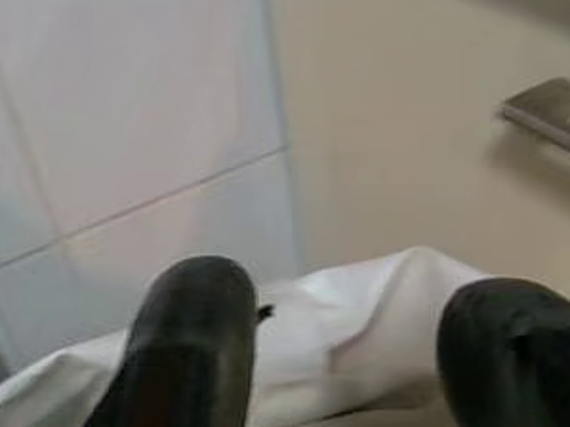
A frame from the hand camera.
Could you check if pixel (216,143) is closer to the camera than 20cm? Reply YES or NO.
NO

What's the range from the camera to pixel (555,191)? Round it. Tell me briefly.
It's roughly 28cm from the lens.

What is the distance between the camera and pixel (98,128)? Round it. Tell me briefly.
46cm from the camera.

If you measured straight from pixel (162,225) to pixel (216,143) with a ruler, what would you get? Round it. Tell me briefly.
approx 6cm

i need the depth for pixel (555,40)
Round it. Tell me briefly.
It's 25cm away.

